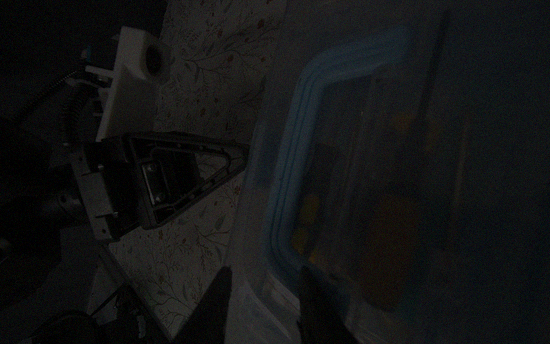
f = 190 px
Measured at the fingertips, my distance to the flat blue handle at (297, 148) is six centimetres.
